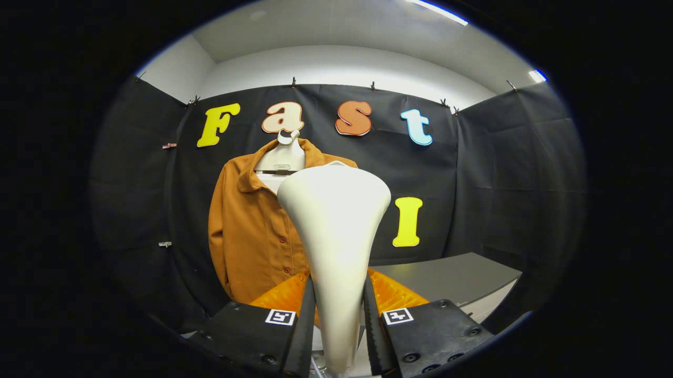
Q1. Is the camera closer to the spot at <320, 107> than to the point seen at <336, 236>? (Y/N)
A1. N

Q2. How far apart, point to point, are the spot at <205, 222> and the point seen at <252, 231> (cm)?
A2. 68.3

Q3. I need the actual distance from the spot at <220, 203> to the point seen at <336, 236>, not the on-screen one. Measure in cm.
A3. 44.0

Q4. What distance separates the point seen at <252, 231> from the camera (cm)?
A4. 37.3

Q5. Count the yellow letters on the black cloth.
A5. Two

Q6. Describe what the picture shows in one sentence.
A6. A gripper with two black jaws holds a smooth white object that is wide at the top, in front of an orange-brown jacket on a white hanger and black cloth with colourful letters on it.

